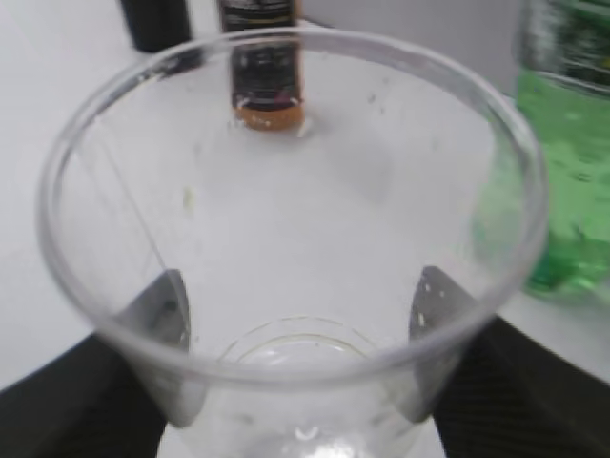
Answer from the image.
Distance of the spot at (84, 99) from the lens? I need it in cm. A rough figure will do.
Roughly 35 cm.

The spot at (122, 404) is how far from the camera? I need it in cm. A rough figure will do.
Roughly 8 cm.

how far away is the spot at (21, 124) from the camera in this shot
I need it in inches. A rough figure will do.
Roughly 13 in.

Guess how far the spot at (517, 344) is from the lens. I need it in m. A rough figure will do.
Roughly 0.09 m.

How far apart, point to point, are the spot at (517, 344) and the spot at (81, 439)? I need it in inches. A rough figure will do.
Roughly 3 in.

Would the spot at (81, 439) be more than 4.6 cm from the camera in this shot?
Yep.

